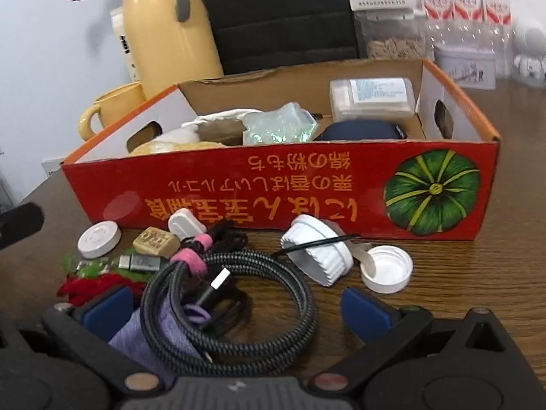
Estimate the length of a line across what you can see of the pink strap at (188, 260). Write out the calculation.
Real size ~ 1.9 cm
Edges: (176, 253), (206, 271)
Apparent size = sqrt((206 - 176)**2 + (271 - 253)**2) = 35 px
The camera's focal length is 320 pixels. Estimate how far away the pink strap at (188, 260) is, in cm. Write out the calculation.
Distance = focal length * real size / apparent size = 320 * 1.9 / 35 = 17.4 cm
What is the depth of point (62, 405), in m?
0.043
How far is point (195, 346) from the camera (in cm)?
12.7
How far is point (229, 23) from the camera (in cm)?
51.9
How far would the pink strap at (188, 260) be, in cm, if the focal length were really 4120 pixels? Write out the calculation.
Distance = focal length * real size / apparent size = 4120 * 1.9 / 35 = 223.7 cm
